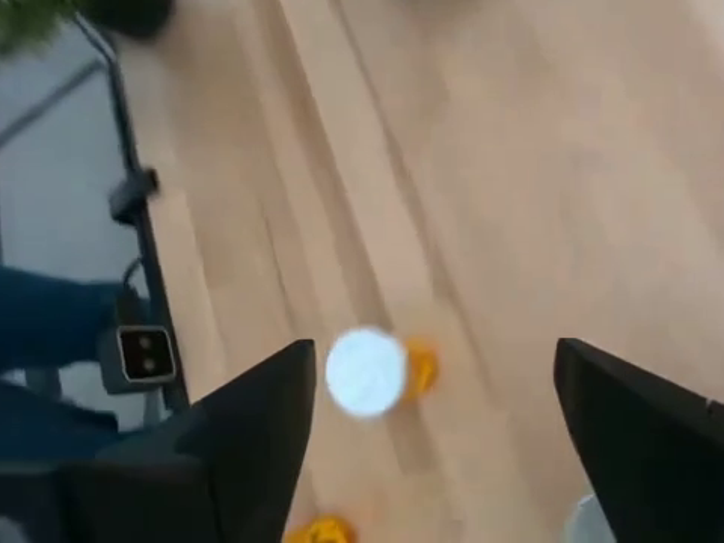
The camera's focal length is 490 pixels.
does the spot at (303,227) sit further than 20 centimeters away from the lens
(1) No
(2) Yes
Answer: (2)
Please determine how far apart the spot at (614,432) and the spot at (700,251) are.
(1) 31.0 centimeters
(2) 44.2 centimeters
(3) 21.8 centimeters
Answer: (3)
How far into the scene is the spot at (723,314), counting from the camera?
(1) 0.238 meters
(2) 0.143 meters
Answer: (1)
